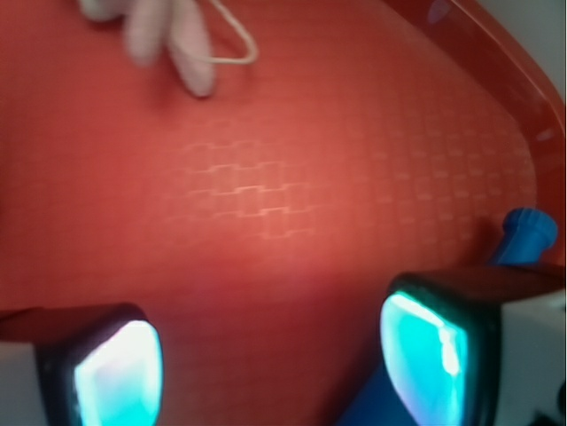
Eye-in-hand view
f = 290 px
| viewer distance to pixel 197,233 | 9.9 centimeters |
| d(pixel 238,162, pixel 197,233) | 2.8 centimeters |
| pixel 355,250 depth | 10.5 centimeters |
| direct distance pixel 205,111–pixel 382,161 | 6.7 centimeters |
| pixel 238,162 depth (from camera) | 10.3 centimeters |
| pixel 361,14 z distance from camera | 11.2 centimeters |
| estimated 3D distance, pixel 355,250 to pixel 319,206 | 2.1 centimeters |
